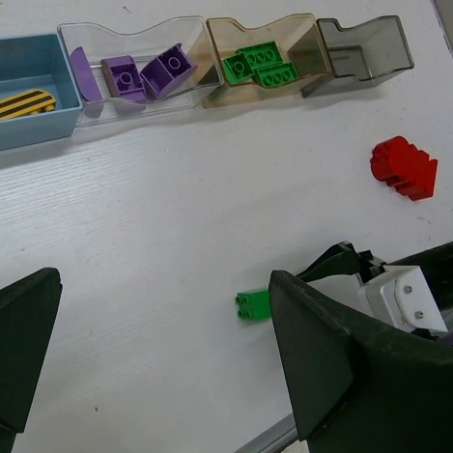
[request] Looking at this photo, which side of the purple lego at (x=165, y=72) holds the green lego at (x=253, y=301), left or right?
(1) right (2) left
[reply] 1
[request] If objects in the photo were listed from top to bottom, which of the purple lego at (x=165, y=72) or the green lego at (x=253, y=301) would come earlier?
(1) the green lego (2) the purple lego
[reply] 2
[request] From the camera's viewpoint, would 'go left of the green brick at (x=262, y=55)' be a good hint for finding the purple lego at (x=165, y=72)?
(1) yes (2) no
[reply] 1
